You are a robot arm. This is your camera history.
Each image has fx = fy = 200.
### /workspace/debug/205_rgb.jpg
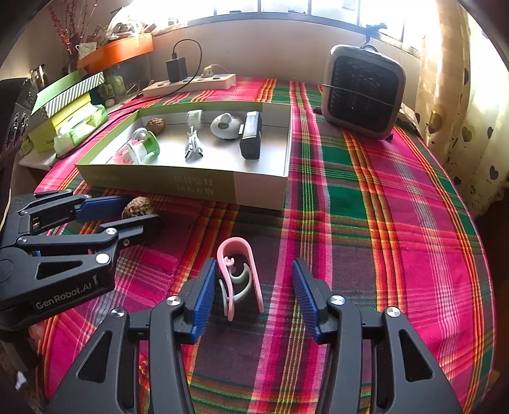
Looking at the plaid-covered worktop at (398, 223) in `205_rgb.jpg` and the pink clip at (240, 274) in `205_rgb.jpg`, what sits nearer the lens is the pink clip.
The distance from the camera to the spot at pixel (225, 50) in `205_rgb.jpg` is 0.434 m.
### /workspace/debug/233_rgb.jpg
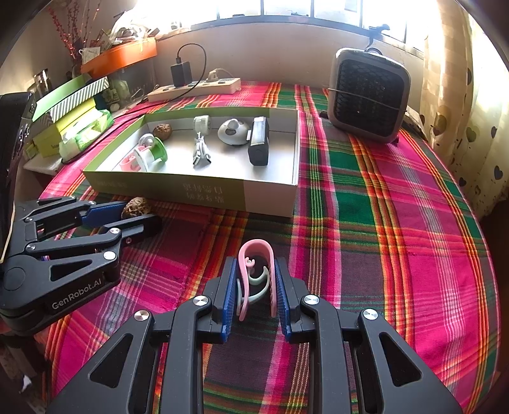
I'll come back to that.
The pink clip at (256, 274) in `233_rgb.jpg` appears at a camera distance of 0.114 m.
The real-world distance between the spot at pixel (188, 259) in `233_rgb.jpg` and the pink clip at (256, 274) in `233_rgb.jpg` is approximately 0.055 m.
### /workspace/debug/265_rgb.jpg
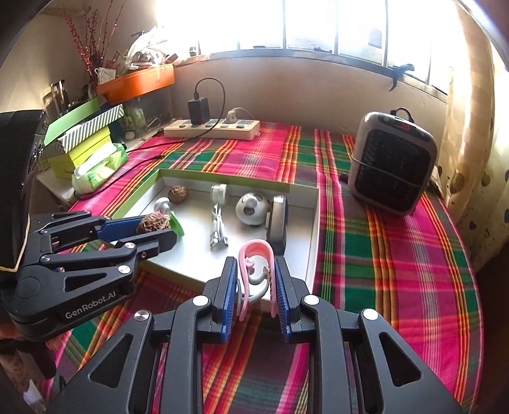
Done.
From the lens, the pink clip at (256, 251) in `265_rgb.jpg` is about 0.120 m away.
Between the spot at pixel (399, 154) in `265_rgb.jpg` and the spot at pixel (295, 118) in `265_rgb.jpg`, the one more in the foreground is the spot at pixel (399, 154) in `265_rgb.jpg`.
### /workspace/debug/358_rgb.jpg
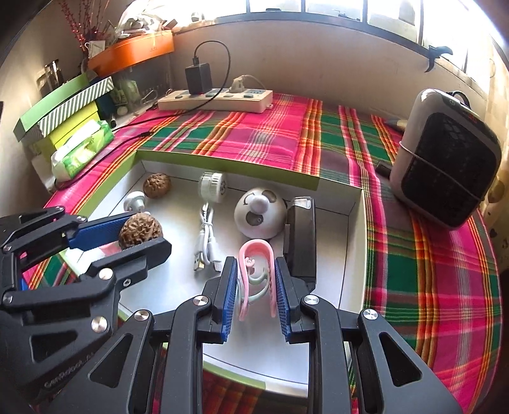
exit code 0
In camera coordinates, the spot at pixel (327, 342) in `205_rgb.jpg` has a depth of 0.063 m.
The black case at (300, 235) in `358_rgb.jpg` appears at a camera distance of 0.124 m.
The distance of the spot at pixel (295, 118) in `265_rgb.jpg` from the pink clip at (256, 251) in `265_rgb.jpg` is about 0.496 m.
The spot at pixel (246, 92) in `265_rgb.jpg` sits 0.502 m from the camera.
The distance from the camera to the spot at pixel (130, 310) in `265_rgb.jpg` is 0.156 m.
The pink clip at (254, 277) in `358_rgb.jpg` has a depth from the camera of 0.113 m.
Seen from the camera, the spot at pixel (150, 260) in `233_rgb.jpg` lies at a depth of 0.136 m.
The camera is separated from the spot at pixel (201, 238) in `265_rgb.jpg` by 0.223 m.
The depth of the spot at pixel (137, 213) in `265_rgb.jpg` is 0.247 m.
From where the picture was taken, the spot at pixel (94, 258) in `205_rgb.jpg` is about 0.071 m away.
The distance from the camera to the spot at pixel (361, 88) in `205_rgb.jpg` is 0.193 m.
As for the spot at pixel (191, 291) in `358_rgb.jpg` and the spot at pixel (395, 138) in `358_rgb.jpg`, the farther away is the spot at pixel (395, 138) in `358_rgb.jpg`.
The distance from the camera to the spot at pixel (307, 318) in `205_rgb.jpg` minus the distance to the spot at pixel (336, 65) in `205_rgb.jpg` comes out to -0.109 m.
